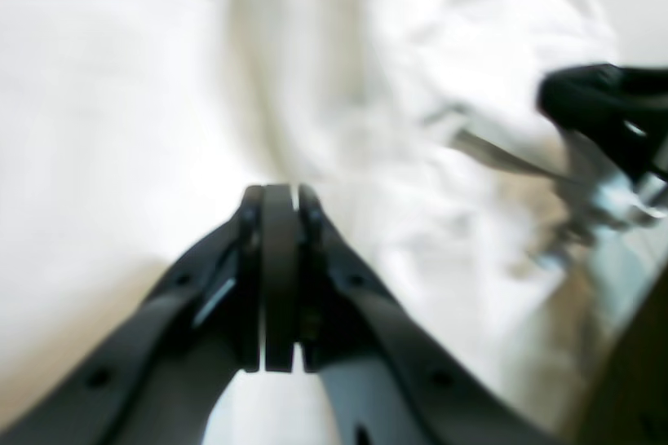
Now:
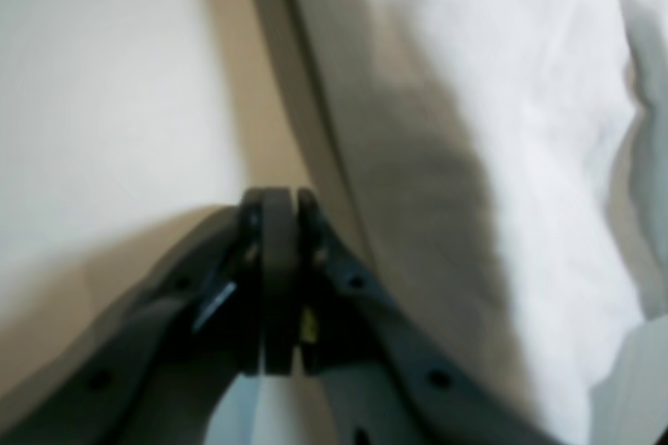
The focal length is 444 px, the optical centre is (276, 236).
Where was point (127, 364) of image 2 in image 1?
on the gripper
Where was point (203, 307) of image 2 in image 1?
on the gripper
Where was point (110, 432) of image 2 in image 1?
on the gripper
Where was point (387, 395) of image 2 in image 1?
on the gripper
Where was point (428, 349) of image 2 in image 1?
on the gripper
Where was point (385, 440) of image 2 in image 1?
on the gripper
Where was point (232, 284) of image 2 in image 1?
on the gripper
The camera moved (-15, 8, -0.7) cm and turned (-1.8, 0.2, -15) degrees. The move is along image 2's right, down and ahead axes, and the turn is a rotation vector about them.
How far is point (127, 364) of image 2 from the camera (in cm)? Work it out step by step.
In image 1: it moves with the camera, so can't triangulate
Depth ≈ 6.7 cm
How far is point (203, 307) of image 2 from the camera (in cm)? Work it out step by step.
In image 1: it moves with the camera, so can't triangulate
Depth ≈ 8.3 cm
